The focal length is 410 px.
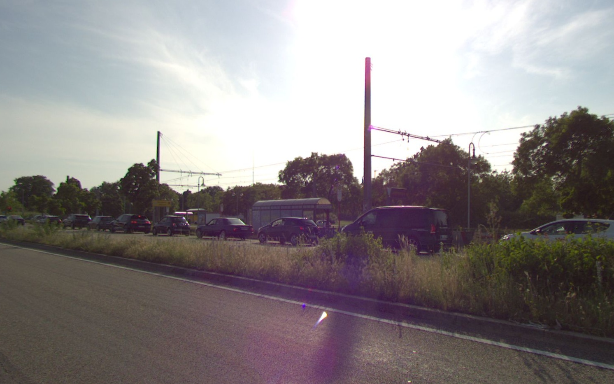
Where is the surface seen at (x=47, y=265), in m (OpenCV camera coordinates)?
(-7.44, 2.06, 12.09)

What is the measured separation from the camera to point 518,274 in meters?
5.46

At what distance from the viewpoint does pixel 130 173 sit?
44.2 m

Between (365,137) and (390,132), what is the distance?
8.62 feet

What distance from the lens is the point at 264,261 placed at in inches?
340

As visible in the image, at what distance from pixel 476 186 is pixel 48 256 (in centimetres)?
3355

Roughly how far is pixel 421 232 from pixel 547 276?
10855 millimetres

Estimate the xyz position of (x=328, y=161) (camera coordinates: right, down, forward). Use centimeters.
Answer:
(269, -368, 5089)

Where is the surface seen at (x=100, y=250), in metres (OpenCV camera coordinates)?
(-6.62, 1.82, 13.44)

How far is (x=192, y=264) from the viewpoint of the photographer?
31.8 ft

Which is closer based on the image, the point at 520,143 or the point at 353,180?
the point at 520,143

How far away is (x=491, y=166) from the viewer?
35.9 m

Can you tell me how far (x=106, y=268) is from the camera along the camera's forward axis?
36.1ft

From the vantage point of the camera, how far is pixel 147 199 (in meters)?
44.2

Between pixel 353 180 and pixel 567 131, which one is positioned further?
pixel 353 180

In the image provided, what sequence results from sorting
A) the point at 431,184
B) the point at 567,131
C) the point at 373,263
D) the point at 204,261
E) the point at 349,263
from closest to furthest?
the point at 373,263 → the point at 349,263 → the point at 204,261 → the point at 567,131 → the point at 431,184

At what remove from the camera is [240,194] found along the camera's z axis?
7302 cm

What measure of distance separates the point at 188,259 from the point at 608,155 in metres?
26.5

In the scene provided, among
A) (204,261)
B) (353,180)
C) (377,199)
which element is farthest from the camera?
(353,180)

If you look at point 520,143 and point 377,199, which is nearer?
point 520,143

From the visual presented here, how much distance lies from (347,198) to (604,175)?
93.9ft

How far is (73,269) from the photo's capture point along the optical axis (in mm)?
11217

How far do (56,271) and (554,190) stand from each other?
33.8m
